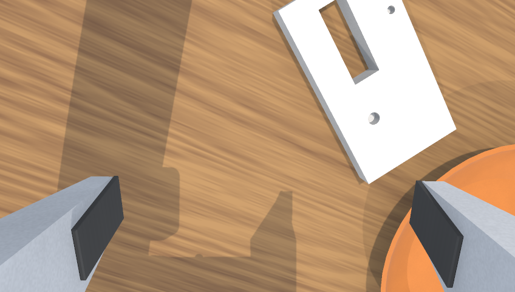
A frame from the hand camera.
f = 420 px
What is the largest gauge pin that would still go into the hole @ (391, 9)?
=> 0.5cm
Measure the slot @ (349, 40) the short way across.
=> 1.8cm
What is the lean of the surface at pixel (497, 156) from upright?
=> 47°
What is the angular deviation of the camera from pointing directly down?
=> 17°
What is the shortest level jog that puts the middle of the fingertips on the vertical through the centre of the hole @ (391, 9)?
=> 12.6cm
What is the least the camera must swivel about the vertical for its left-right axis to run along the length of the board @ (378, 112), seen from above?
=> 60°
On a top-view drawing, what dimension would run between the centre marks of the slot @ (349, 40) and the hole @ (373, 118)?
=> 5.3cm
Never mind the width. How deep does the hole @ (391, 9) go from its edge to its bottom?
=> 0.6cm
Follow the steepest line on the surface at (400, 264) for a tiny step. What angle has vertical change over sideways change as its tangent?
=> 32°
